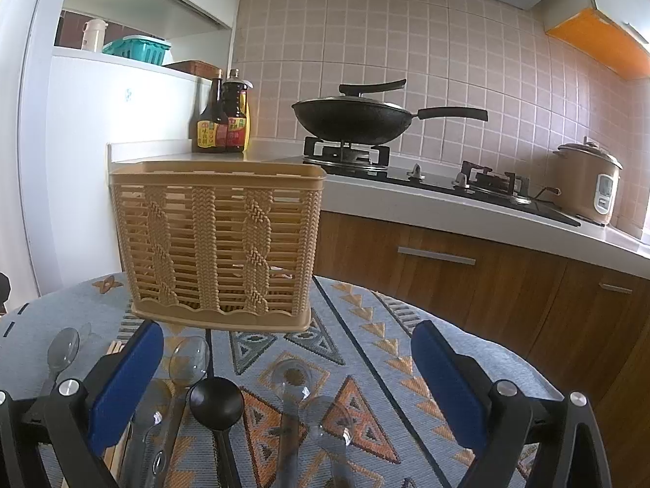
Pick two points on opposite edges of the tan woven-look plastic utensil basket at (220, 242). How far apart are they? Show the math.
Real size ≈ 16.7 cm
Edges: (214, 330), (216, 160)
Size in the image = √((216 - 214)² + (330 - 160)²) = 170 px
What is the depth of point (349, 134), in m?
0.67
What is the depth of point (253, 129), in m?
1.09
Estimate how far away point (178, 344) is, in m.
0.25
